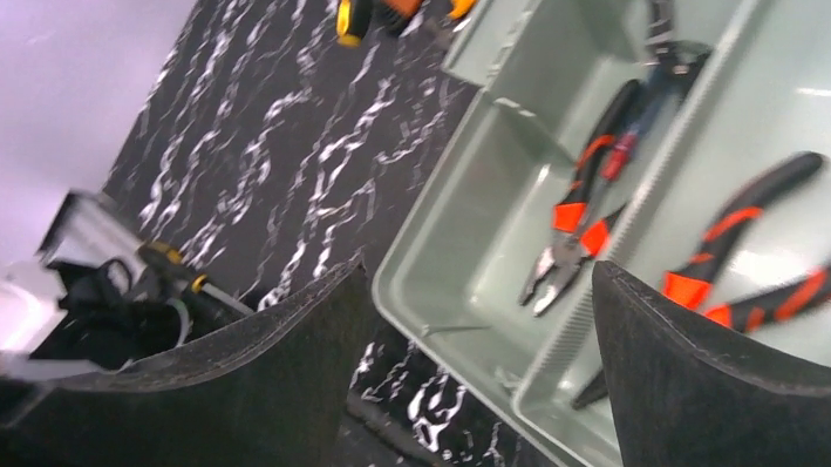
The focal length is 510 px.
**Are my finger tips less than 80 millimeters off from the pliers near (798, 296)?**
no

